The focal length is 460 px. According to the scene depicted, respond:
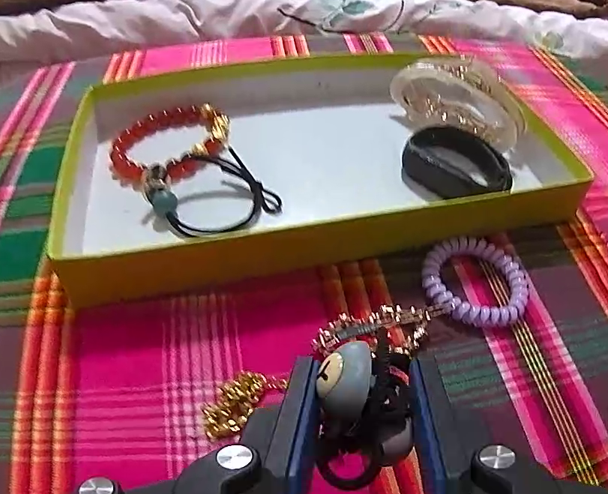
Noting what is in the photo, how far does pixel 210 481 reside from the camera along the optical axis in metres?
0.07

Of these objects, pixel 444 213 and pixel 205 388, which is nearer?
pixel 205 388

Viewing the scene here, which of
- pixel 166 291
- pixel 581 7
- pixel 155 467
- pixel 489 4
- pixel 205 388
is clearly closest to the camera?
pixel 155 467

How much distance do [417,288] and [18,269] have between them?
20.3 cm

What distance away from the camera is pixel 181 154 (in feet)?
0.87

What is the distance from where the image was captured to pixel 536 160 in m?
0.27

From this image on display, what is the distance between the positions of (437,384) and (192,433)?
102 mm

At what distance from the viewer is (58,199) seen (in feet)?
0.64

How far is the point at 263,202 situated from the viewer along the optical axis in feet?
0.77

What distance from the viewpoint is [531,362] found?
0.18 meters

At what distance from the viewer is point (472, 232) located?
22.5cm

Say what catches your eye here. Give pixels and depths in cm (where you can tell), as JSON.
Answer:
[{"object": "bear hair tie", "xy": [348, 388]}, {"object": "plaid cloth", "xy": [149, 369], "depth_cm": 17.7}, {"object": "yellow-green tray", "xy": [299, 242], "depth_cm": 19.5}]

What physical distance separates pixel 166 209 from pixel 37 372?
103 millimetres

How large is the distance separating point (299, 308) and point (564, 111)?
11.72 inches

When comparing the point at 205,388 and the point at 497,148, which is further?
the point at 497,148

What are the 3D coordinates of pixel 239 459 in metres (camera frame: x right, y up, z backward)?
(-0.013, -0.039, -0.079)

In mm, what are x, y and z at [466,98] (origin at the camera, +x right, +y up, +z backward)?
(101, 95, -268)

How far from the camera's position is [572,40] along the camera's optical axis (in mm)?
672
